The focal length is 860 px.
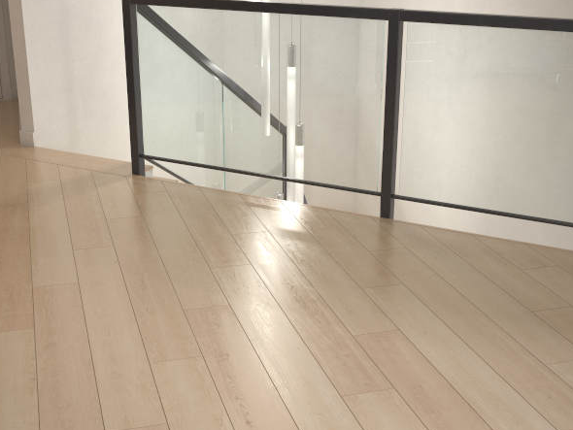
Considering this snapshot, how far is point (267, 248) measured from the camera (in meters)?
3.85

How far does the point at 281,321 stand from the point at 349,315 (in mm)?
258

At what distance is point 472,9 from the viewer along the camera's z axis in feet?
18.6

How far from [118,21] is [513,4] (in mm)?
2676

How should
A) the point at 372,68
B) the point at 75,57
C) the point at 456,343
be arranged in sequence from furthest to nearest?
1. the point at 75,57
2. the point at 372,68
3. the point at 456,343

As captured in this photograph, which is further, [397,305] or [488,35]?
[488,35]

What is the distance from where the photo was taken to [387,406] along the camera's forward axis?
2606 millimetres

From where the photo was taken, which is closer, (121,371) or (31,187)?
(121,371)

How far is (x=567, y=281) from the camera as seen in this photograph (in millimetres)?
3510

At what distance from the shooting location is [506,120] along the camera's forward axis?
3.85 meters

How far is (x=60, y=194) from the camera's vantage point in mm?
4582

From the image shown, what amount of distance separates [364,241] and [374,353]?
1.08 m

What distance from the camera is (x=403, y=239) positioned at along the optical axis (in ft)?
13.0

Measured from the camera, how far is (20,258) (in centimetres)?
372

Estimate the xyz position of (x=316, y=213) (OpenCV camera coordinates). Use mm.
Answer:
(149, -9, 4317)

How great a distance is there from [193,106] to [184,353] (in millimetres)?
2023

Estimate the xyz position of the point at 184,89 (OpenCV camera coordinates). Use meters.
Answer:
(-0.55, -0.67, 4.64)

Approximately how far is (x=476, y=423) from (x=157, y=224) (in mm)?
2085

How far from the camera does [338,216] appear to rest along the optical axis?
4262 mm

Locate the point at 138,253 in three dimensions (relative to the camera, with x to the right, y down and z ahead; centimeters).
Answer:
(-65, 17, 378)

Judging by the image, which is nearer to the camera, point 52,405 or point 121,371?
point 52,405

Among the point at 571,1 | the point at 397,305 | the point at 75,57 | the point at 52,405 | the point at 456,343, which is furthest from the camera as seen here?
the point at 75,57

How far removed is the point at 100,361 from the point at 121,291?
570 mm
